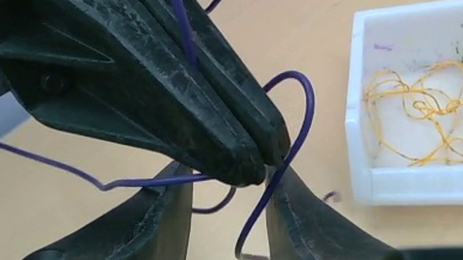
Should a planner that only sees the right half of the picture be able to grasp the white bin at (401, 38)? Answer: yes
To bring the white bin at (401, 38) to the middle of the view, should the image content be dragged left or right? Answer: left
